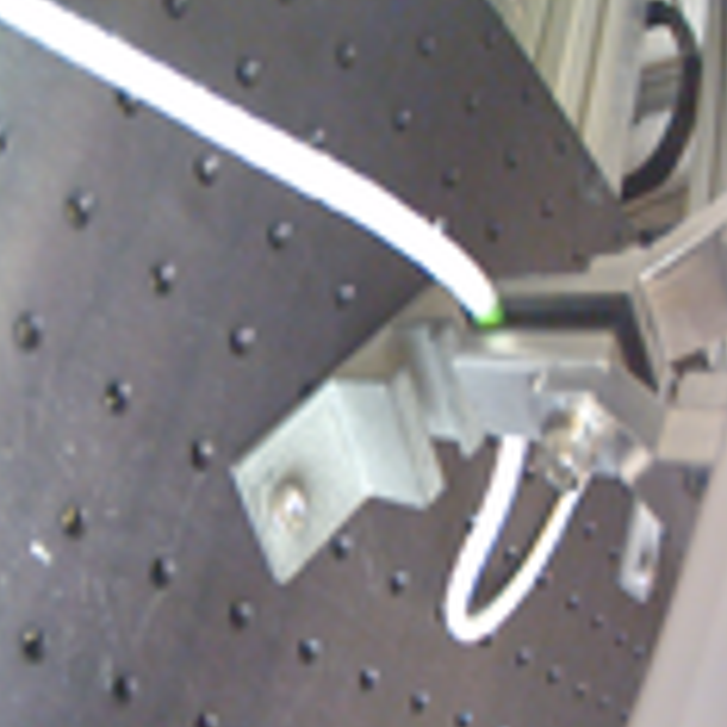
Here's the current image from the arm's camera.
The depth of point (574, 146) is 10.5 in.
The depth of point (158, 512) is 6.1 in.
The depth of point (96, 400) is 5.8 in.
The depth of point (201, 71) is 6.4 in.
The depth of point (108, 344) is 5.9 in.
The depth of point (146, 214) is 6.1 in.
